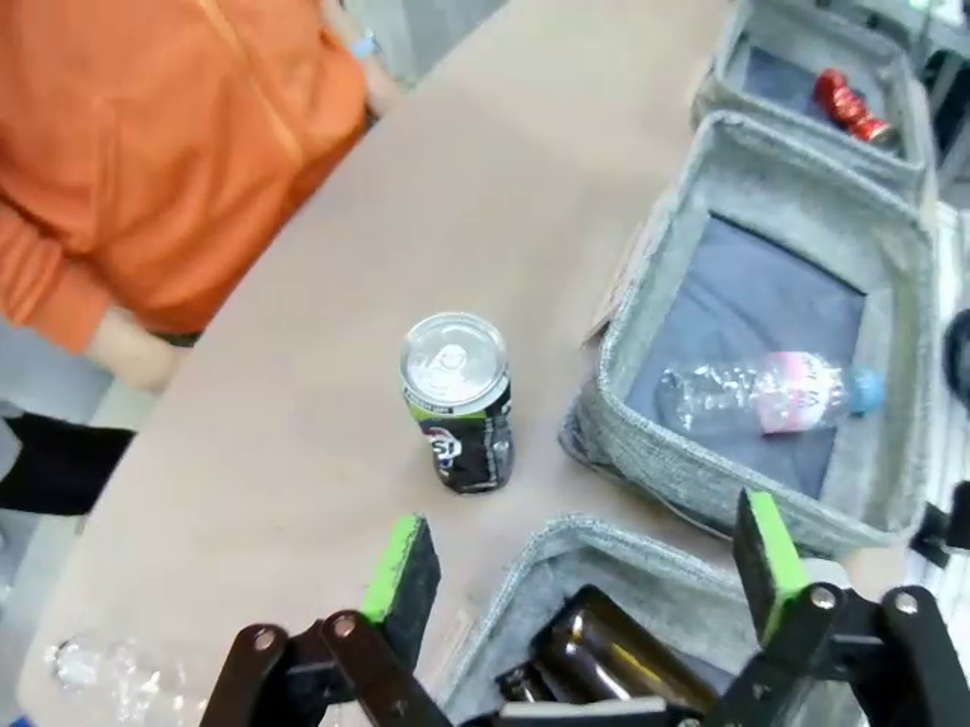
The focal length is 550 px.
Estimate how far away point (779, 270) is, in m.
0.41
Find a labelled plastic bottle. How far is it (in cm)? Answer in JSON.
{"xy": [782, 393], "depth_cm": 32.2}
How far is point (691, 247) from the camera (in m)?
0.42
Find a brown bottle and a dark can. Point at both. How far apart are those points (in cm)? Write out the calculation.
Brown bottle: pixel (520, 685), depth ~ 27.6 cm
Dark can: pixel (456, 382), depth ~ 26.5 cm
Difference in the image plane ~ 17.5 cm
Depth difference = 27.6 - 26.5 = 1.1 cm
Total distance = sqrt(difference in the image plane**2 + depth difference**2) = sqrt(17.5**2 + 1.1**2) = 17.5 cm
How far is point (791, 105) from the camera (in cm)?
50.4
